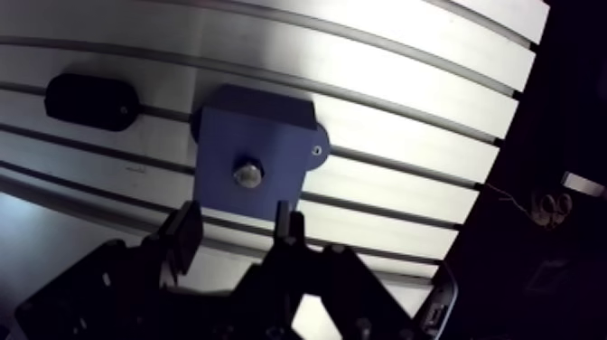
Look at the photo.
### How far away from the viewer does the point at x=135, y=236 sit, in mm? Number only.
329

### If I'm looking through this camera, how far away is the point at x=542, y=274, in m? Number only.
1.722

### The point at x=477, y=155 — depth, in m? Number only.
0.300

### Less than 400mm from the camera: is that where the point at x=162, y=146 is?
yes

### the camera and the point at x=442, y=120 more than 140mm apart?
yes

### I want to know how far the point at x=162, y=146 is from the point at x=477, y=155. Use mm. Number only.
295

